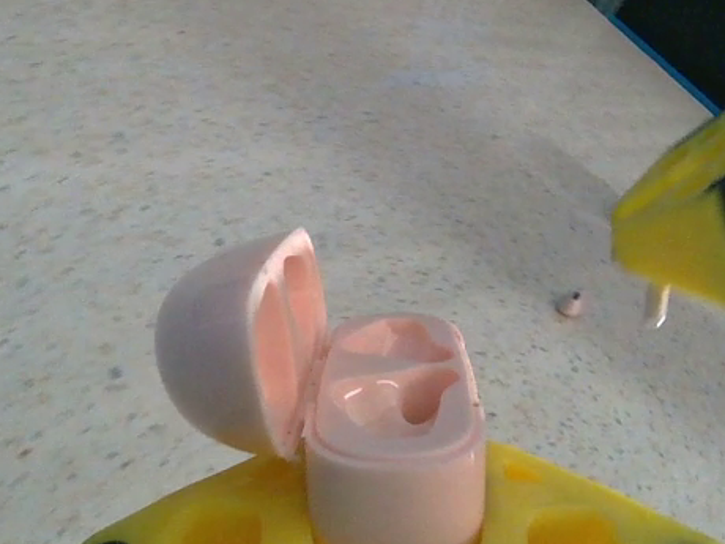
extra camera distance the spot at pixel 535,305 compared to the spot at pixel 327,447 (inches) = 12
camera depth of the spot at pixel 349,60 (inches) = 18
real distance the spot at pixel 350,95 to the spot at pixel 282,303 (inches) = 15
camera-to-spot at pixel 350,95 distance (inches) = 17
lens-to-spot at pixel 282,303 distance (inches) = 3
